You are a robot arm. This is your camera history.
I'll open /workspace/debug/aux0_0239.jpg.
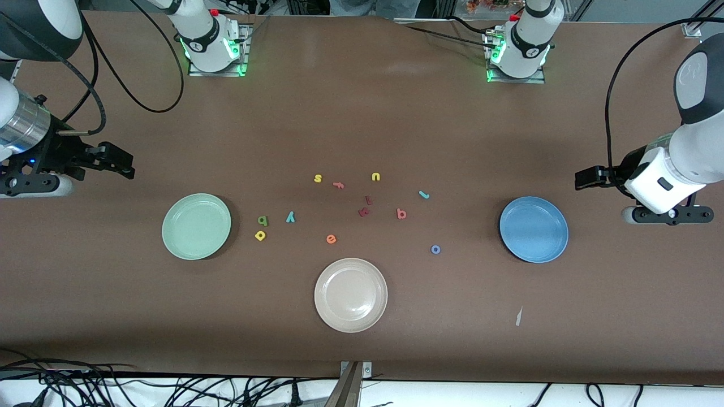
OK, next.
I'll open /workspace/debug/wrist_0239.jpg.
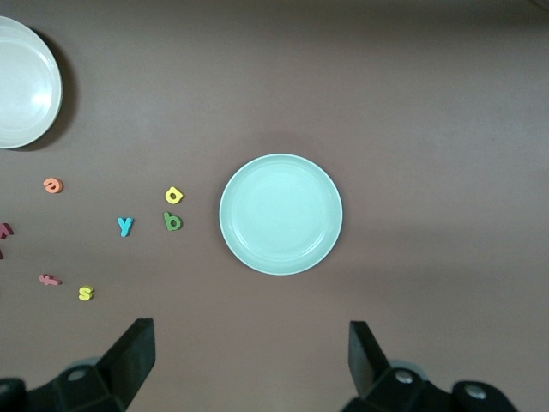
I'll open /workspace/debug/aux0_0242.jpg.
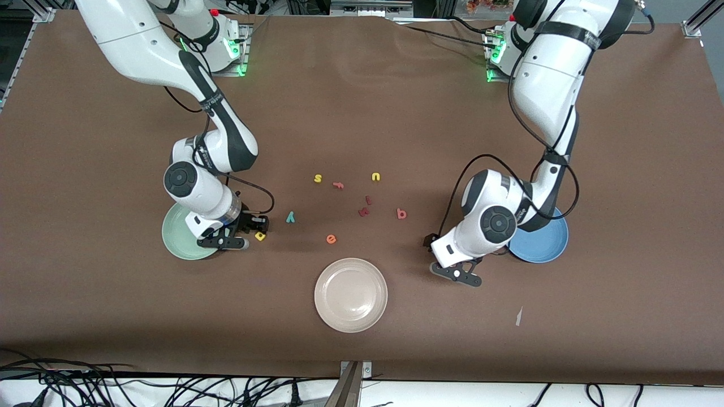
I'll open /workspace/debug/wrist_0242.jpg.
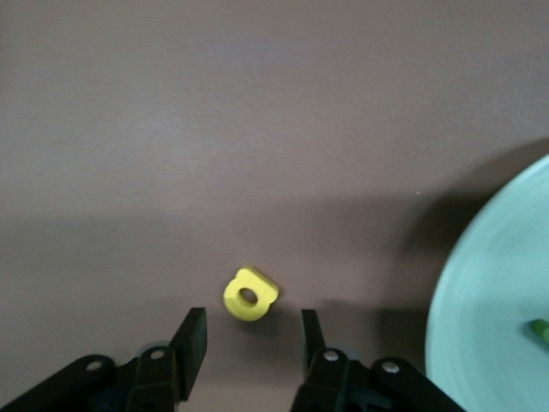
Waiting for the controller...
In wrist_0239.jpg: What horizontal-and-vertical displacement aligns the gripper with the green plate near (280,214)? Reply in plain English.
You point straight at the green plate near (280,214) after moving 2.2 centimeters to the right and 0.3 centimeters up.

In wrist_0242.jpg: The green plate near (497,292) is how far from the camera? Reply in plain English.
The green plate near (497,292) is at a depth of 15.5 centimeters.

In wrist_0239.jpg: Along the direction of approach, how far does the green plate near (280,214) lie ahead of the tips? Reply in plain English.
The fingertips would draw even with the green plate near (280,214) after a forward move of 39.5 centimeters.

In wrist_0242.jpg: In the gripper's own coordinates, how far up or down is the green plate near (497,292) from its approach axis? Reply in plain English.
The vertical component of the green plate near (497,292)'s offset from the gripper axis, in the wrist image, is 2.1 centimeters up.

